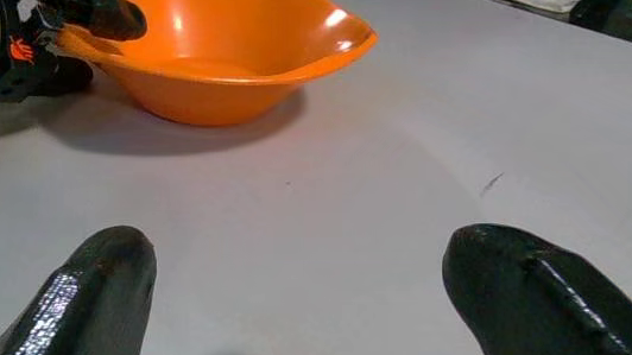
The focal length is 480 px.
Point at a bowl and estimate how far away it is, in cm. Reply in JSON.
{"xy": [231, 42], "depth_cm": 35.2}
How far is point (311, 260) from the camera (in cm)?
20.6
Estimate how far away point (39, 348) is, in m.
0.060
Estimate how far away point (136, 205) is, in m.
0.221
